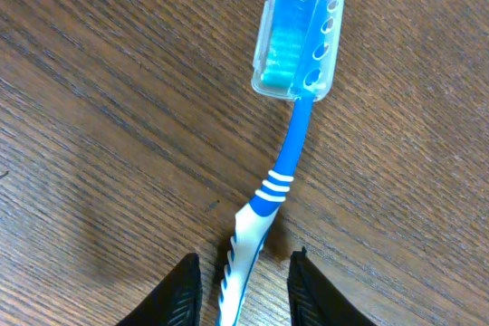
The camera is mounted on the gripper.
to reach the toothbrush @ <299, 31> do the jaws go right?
yes

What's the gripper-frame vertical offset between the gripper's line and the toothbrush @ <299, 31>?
2.7in up

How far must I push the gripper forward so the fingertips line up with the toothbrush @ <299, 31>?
about 0.8in

